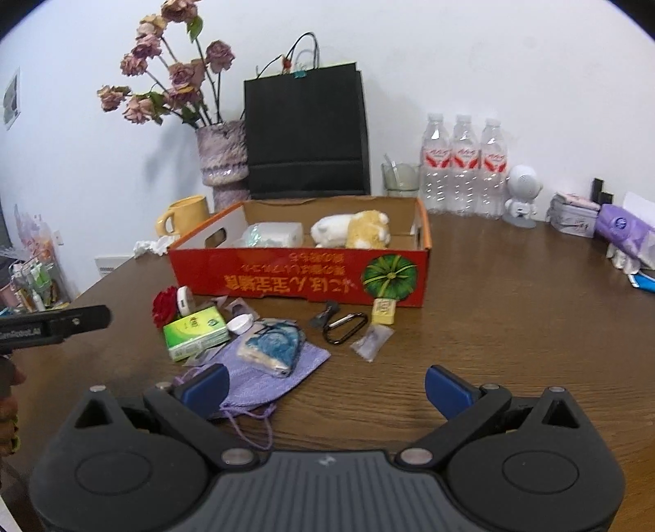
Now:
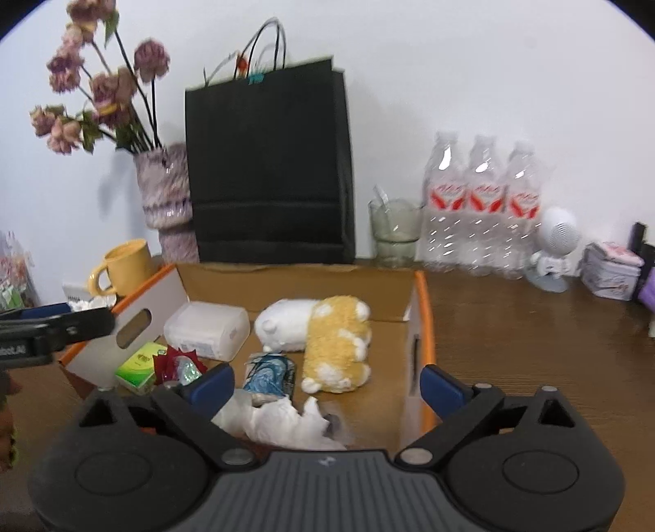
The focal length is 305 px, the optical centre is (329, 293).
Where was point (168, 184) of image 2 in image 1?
[227, 150]
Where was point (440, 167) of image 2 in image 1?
[432, 138]
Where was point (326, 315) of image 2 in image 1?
[359, 217]
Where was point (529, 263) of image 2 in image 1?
[505, 209]
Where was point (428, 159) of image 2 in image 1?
[423, 133]
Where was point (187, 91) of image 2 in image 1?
[246, 81]
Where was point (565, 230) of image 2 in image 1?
[528, 179]
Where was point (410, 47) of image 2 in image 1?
[408, 53]
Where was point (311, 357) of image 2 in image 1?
[351, 237]
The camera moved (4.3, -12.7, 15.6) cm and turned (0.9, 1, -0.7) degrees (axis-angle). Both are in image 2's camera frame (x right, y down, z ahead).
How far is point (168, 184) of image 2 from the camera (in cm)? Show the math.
In image 1: (227, 150)
Lens distortion: too large to triangulate
Estimated depth ≈ 45.2 cm
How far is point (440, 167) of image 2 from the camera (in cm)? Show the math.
In image 1: (432, 138)
Lens distortion: too large to triangulate
Estimated depth ≈ 40.7 cm
